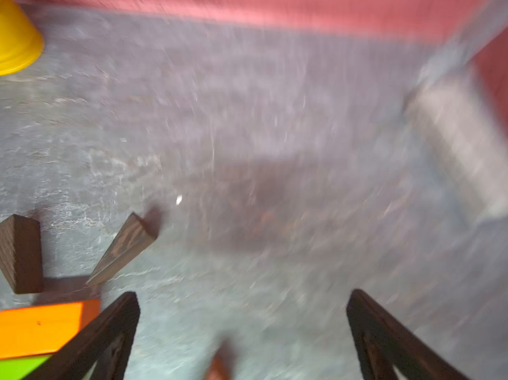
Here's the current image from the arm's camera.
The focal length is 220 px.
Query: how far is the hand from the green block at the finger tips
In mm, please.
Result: About 184 millimeters.
